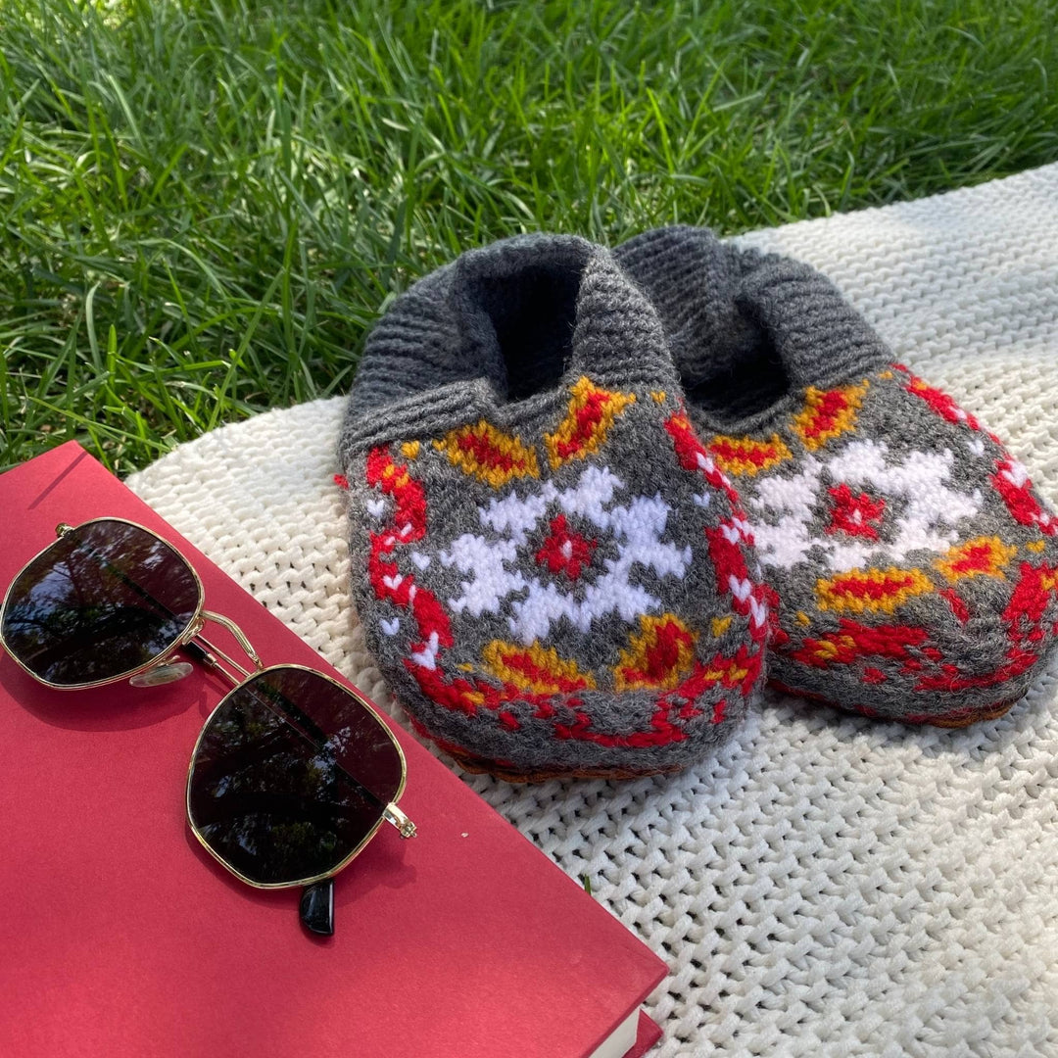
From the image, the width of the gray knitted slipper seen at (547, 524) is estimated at 11.1cm.
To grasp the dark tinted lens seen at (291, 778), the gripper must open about 5.2cm.
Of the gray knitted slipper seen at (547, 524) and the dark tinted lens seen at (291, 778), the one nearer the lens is the dark tinted lens.
